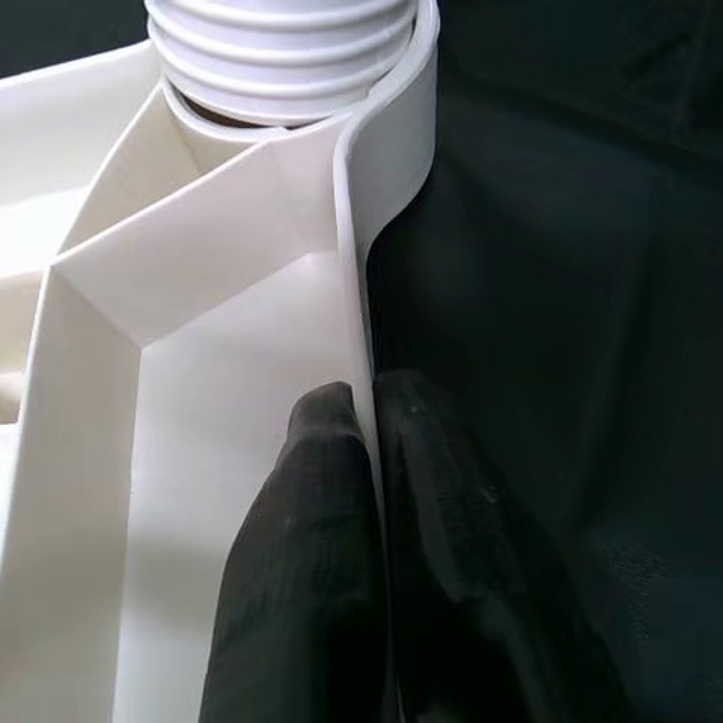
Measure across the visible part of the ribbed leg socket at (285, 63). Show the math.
Actual span: about 4.2 cm
Edges: (164, 63), (395, 63)
Span in the image = 395 - 164 = 231 px
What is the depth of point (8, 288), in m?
0.135
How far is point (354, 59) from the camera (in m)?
0.098
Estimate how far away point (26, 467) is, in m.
0.111
